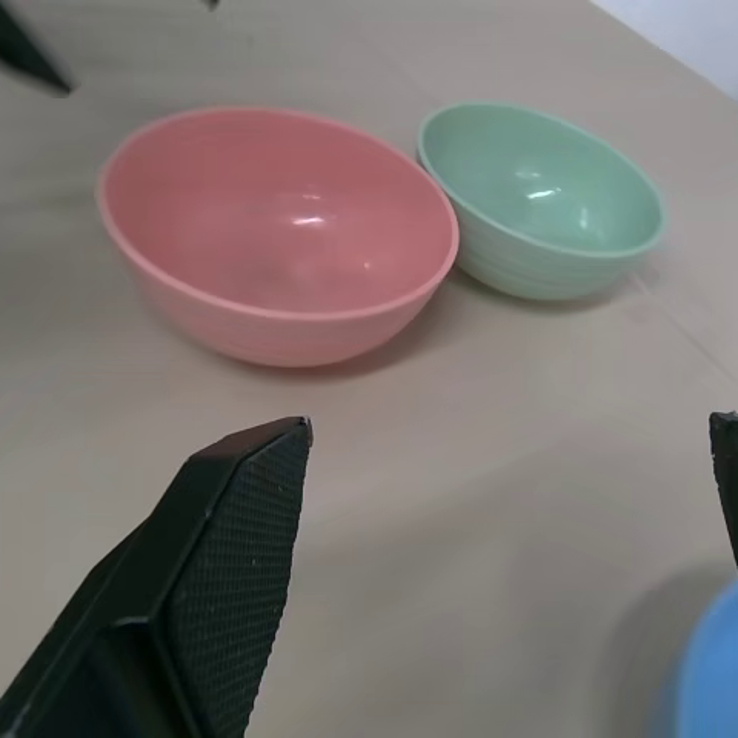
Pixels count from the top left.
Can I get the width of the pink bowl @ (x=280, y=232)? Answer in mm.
128 mm
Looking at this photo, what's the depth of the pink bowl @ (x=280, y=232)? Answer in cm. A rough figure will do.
30 cm
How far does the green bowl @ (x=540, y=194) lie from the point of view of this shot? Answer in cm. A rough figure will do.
38 cm
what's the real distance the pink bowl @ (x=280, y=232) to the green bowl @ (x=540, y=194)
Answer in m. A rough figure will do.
0.17 m
